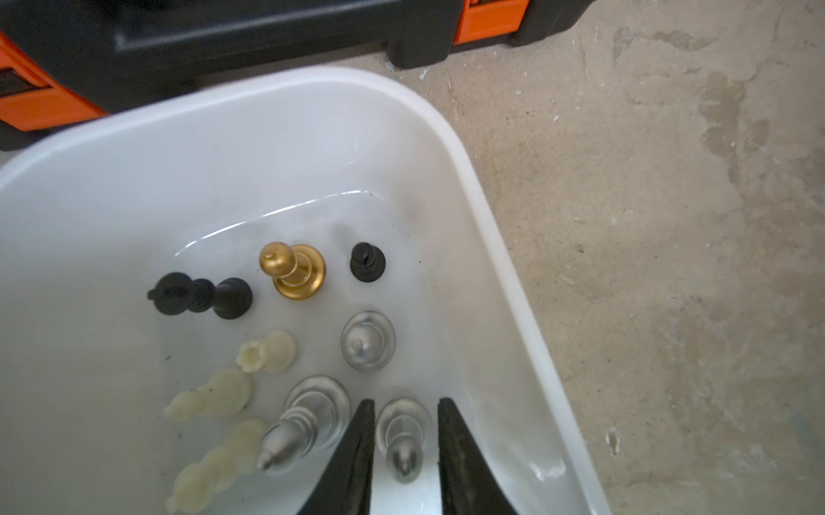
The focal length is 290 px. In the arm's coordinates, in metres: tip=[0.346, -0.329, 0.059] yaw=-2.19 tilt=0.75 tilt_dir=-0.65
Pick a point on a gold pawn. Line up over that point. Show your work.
Gold pawn: at (305, 277)
Spot straight below the gripper: (406, 394)
Gap right in the image ≈ -0.048 m
Gap up in the image ≈ 0.050 m
Image right, in the arm's axes = (cos(yaw), sin(yaw)) = (cos(-2.19), sin(-2.19)) = (-0.580, -0.814)
Image up, in the arm's axes = (-sin(yaw), cos(yaw)) = (0.814, -0.580)
Move = gap right · image right + gap up · image up = -0.048 · (-0.580, -0.814) + 0.050 · (0.814, -0.580) = (0.069, 0.010) m
Goal = tip + move = (0.346, -0.329) + (0.069, 0.010) = (0.415, -0.319) m
Length of the move = √(0.069² + 0.010²) = 0.070 m
Already lined up (within 0.02 m)? 0.070 ≥ 0.02, so no
